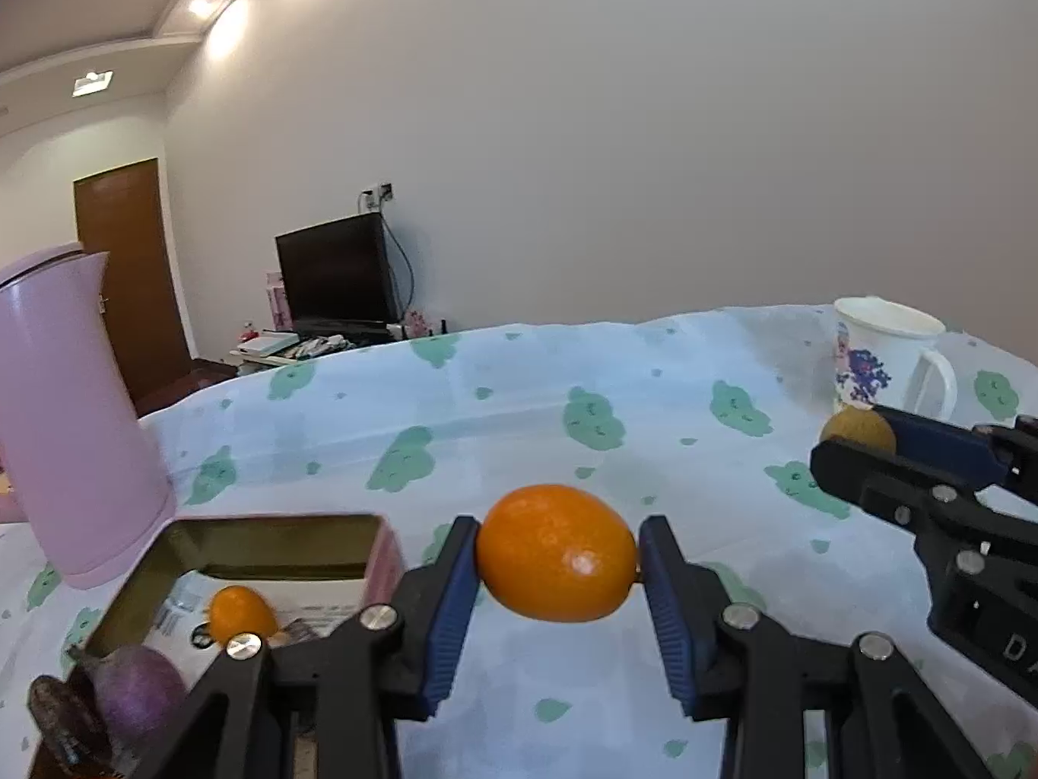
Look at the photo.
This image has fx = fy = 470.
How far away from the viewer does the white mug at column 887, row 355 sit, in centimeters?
Looks like 27.7 cm.
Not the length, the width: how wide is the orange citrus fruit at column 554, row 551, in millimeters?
Roughly 38 mm.
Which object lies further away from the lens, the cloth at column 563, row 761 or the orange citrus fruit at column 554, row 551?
The cloth is the farther one.
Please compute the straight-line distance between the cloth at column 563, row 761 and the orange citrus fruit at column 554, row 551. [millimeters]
Roughly 101 mm.
